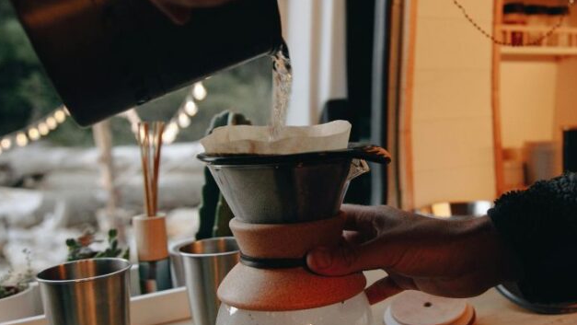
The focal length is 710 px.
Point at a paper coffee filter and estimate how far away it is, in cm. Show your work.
Pixel: (281, 144)
Edge pixels: (201, 144), (349, 133)
Span in pixels = √((349 − 201)² + (144 − 133)²) = 148 px
Actual span ≈ 11.2 cm
Depth = focal length × actual span / span in pixels = 710 × 11.2 / 148 = 53.7 cm
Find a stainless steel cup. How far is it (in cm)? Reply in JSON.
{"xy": [87, 313], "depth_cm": 62.7}
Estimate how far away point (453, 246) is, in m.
0.64
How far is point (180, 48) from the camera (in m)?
0.45
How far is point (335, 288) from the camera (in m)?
0.55
